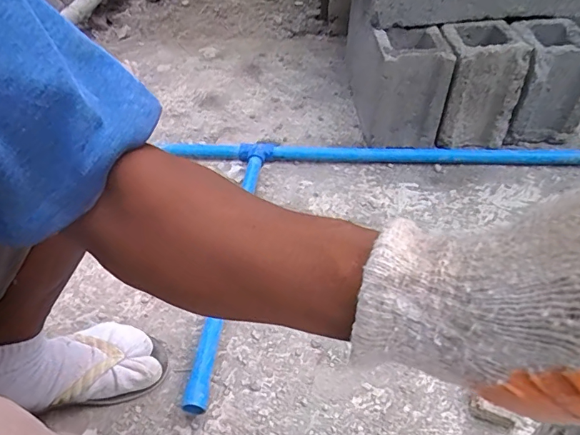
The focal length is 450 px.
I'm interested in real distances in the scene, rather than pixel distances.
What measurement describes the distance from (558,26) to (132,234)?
979 mm

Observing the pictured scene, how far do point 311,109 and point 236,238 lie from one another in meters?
0.908

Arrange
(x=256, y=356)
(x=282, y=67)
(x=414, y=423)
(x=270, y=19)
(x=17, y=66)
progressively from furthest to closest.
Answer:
1. (x=270, y=19)
2. (x=282, y=67)
3. (x=256, y=356)
4. (x=414, y=423)
5. (x=17, y=66)

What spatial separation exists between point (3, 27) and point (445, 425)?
55.4 cm

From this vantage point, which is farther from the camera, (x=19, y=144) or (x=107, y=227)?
(x=107, y=227)

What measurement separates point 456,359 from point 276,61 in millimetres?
1224

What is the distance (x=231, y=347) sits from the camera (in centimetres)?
59.6

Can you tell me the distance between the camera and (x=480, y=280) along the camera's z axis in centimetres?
12.6

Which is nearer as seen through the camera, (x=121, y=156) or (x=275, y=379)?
(x=121, y=156)

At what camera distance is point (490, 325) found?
116 millimetres

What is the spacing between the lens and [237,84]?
3.867 feet

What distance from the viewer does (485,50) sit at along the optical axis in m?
0.821

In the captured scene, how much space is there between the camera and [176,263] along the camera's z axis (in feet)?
0.699

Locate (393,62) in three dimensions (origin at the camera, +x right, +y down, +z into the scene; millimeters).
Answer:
(176, -264, 799)

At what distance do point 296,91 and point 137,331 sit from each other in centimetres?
75.6

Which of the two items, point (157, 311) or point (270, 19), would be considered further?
point (270, 19)

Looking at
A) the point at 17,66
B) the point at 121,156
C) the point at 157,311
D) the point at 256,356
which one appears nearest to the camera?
the point at 17,66

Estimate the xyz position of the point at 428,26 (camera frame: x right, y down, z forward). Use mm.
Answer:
(259, -360, 890)

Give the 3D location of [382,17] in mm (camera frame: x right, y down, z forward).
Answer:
(168, -366, 863)

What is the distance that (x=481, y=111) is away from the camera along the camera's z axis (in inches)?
34.79

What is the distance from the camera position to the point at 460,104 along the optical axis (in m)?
0.874

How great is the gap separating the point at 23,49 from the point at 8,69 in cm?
1.3

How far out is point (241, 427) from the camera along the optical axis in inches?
20.32
